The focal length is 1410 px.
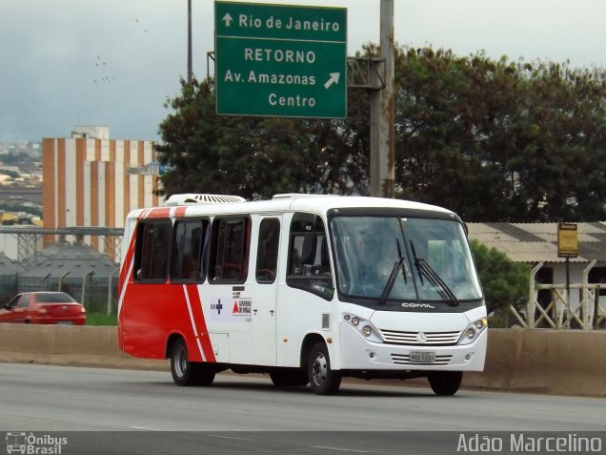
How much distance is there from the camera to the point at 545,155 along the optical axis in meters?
57.3

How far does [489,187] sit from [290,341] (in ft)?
126

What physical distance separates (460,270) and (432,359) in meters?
1.64

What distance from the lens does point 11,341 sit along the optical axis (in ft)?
111

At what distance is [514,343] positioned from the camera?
68.8 feet

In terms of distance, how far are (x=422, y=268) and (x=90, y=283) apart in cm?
5207

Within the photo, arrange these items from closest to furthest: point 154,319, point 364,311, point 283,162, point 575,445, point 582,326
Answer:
point 575,445
point 364,311
point 154,319
point 582,326
point 283,162

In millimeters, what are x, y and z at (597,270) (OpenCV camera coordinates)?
(10770, 1566, 51313)

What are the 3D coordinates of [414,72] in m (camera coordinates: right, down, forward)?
(4.43, -6.20, 56.09)

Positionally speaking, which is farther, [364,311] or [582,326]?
[582,326]

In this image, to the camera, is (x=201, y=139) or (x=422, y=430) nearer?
(x=422, y=430)

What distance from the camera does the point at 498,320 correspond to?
4063 centimetres

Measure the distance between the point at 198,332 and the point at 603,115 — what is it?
40.6m

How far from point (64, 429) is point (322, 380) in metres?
5.67

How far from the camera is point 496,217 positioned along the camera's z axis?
59.7 m

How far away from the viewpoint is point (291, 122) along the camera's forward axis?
179 feet

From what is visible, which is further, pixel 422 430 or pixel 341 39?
pixel 341 39

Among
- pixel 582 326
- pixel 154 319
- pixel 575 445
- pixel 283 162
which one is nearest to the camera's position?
pixel 575 445

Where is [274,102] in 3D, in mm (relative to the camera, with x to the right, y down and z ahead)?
(-517, -2296, 25844)

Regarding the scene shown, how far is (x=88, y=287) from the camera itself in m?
70.2

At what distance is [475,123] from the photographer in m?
57.2

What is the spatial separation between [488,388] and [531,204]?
130ft

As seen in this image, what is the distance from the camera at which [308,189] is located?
56.2 metres
